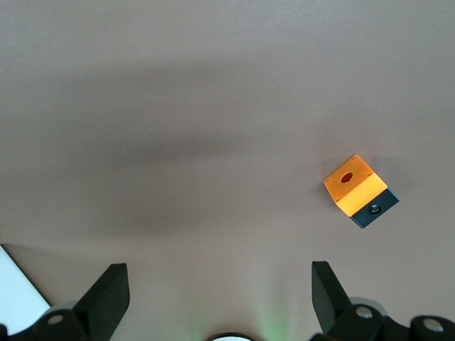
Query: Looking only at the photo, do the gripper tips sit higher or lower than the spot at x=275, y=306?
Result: higher
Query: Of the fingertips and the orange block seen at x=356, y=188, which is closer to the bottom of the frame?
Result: the fingertips
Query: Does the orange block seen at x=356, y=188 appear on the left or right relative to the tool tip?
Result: right
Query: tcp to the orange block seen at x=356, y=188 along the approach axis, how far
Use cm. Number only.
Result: 27.8
